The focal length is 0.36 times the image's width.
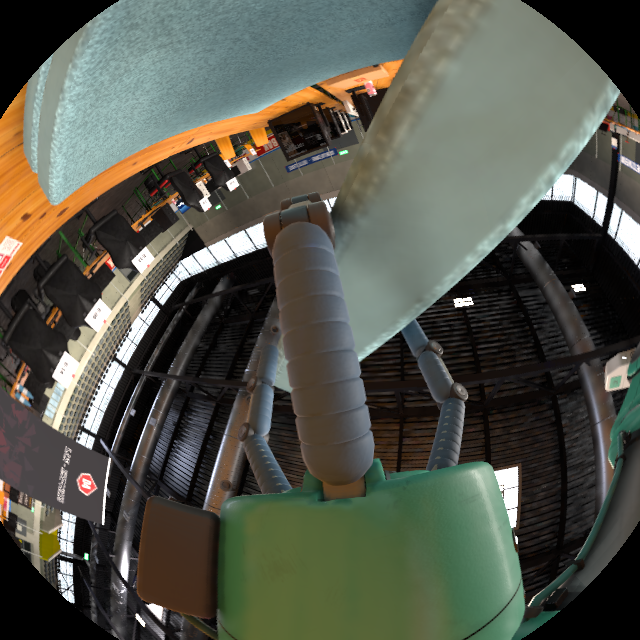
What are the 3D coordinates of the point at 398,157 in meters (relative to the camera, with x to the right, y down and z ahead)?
(0.027, -0.057, 0.062)

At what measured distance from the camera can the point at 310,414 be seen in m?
0.041

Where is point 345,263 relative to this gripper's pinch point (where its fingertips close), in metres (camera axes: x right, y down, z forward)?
(0.005, -0.014, -0.066)

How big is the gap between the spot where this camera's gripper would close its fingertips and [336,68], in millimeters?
612

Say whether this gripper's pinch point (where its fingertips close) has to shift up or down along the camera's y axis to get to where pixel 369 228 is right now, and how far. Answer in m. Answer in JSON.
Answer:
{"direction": "up", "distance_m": 0.025}

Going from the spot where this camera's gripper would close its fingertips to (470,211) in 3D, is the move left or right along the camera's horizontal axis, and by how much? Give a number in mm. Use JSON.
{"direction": "right", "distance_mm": 50}

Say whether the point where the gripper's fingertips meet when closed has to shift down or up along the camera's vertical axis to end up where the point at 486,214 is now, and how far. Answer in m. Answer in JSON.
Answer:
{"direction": "up", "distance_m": 0.027}

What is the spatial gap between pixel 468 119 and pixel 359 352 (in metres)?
0.160

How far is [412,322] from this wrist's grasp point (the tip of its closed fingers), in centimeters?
7.1

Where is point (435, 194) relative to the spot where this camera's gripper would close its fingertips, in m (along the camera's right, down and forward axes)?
(0.035, -0.033, -0.108)

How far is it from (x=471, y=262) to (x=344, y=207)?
6.2 cm

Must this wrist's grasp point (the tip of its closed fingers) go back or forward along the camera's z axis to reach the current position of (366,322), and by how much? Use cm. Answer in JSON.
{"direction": "back", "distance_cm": 3.4}

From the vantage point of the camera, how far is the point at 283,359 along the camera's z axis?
0.233 meters

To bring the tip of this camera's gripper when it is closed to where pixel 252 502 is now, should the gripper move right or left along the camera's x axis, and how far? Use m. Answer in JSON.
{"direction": "left", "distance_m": 0.023}

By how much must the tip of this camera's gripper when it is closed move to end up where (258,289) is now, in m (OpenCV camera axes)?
(-5.181, -2.552, 18.387)

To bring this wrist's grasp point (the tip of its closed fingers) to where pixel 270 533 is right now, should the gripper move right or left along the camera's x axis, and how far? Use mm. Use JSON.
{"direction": "left", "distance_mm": 17}

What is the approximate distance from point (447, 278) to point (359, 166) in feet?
0.211

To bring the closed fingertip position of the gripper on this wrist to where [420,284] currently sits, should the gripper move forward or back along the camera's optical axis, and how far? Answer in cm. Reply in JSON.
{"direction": "back", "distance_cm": 7.1}

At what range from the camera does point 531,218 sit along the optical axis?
354.06 inches

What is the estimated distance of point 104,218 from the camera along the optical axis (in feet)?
5.311
